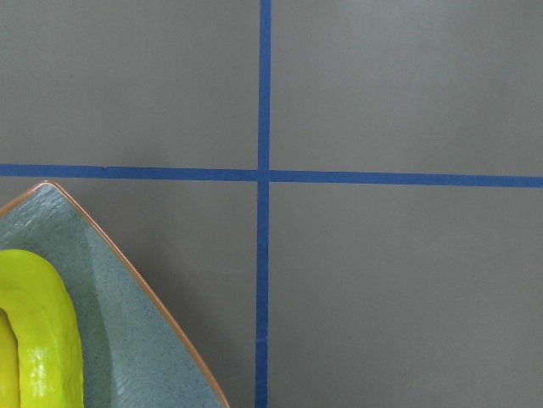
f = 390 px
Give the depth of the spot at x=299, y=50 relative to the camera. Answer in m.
0.355 metres
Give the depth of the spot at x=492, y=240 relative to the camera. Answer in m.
0.355 metres
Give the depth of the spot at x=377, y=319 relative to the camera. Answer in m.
0.340 metres
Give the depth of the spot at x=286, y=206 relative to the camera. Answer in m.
0.342 metres
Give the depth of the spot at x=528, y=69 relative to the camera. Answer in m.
0.373 metres
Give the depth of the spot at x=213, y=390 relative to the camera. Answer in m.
0.264 metres
